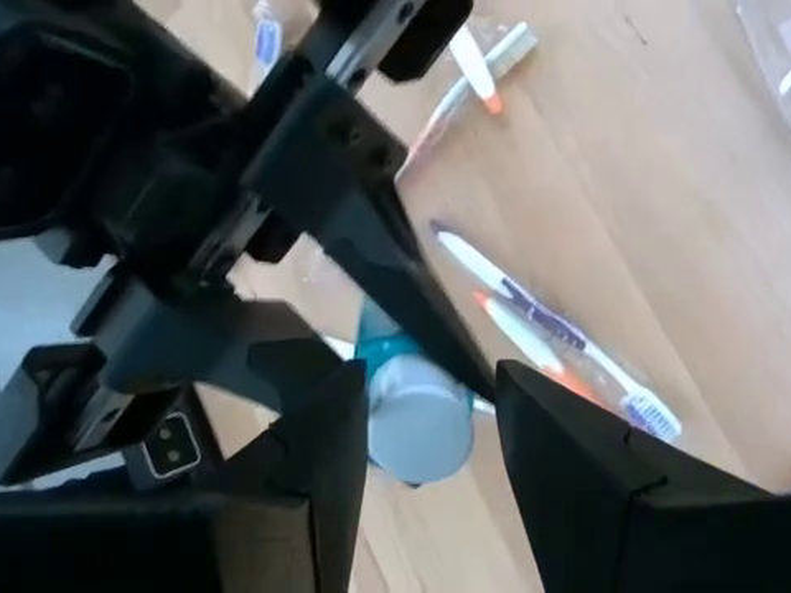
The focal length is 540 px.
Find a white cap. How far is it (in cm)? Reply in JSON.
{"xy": [421, 430], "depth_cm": 11.3}
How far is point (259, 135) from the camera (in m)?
0.128
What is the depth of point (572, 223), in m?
0.309
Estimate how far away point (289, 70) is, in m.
0.124
